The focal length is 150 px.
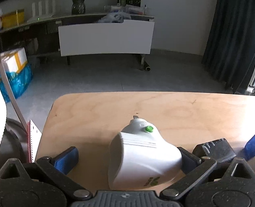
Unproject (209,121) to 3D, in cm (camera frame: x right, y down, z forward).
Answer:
(12.9, 2.6, 21.1)

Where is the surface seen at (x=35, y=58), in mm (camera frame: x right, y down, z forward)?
(-763, -392, 1040)

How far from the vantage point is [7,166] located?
0.226ft

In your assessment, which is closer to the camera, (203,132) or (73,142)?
(73,142)

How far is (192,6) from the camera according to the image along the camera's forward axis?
109.4 cm

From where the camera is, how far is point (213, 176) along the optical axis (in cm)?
7.9

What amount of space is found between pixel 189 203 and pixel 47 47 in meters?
1.329

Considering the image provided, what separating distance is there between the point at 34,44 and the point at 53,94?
0.563 metres

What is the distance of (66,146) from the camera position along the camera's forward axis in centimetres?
15.7

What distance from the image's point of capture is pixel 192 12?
3.721 feet

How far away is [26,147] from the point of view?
52.2 cm

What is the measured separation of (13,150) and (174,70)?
4.068ft

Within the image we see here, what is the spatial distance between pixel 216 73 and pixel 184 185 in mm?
1368

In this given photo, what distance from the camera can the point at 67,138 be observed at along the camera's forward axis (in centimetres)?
16.7

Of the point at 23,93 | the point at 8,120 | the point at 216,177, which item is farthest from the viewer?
the point at 23,93

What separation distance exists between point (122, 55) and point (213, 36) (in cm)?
90.3

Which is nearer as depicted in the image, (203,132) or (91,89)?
(203,132)

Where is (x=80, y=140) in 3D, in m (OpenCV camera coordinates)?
(-0.055, 0.043, 0.167)

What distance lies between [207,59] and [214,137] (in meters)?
1.379

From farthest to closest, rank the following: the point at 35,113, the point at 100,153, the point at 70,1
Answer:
the point at 70,1, the point at 35,113, the point at 100,153

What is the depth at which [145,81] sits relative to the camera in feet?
3.391

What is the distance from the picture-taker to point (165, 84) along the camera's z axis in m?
1.034

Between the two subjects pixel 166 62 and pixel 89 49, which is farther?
pixel 166 62
